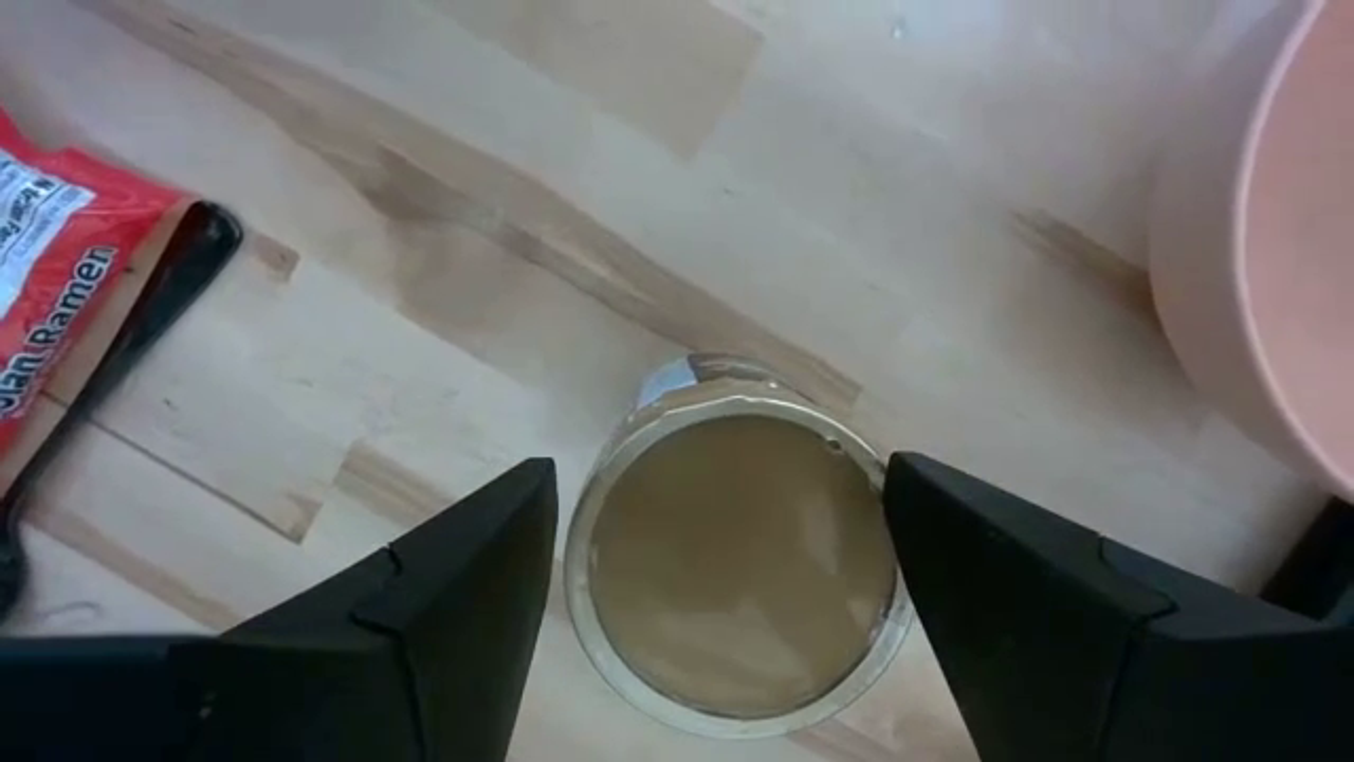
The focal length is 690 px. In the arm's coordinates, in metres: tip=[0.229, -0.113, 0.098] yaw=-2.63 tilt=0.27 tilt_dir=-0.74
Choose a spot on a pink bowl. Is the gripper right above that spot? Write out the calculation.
Pink bowl: at (1238, 271)
Going straight down, the gripper lands at: (740, 488)
Gap right in the image ≈ 0.100 m
Gap up in the image ≈ 0.037 m
Image right, in the arm's axes = (cos(yaw), sin(yaw)) = (cos(-2.63), sin(-2.63)) = (-0.872, -0.490)
Image up, in the arm's axes = (-sin(yaw), cos(yaw)) = (0.490, -0.872)
Move = gap right × image right + gap up × image up = 0.100 × (-0.872, -0.490) + 0.037 × (0.490, -0.872) = (-0.069, -0.081) m
Target = tip + move = (0.229, -0.113) + (-0.069, -0.081) = (0.160, -0.194) m
Distance to move = √((-0.069)² + (-0.081)²) = 0.106 m
Lined up (within 0.02 m)? 0.106 ≥ 0.02, so no
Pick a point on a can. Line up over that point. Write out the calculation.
Can: at (741, 606)
Going straight down, the gripper lands at: (740, 488)
Gap right in the image ≈ 0.000 m
Gap up in the image ≈ -0.021 m
Image right, in the arm's axes = (cos(yaw), sin(yaw)) = (cos(-2.63), sin(-2.63)) = (-0.872, -0.490)
Image up, in the arm's axes = (-sin(yaw), cos(yaw)) = (0.490, -0.872)
Move = gap right × image right + gap up × image up = 0.000 × (-0.872, -0.490) + (-0.021) × (0.490, -0.872) = (-0.010, 0.018) m
Target = tip + move = (0.229, -0.113) + (-0.010, 0.018) = (0.219, -0.095) m
Distance to move = √((-0.010)² + 0.018²) = 0.021 m
Lined up before moving (within 0.02 m)? 0.021 ≥ 0.02, so no
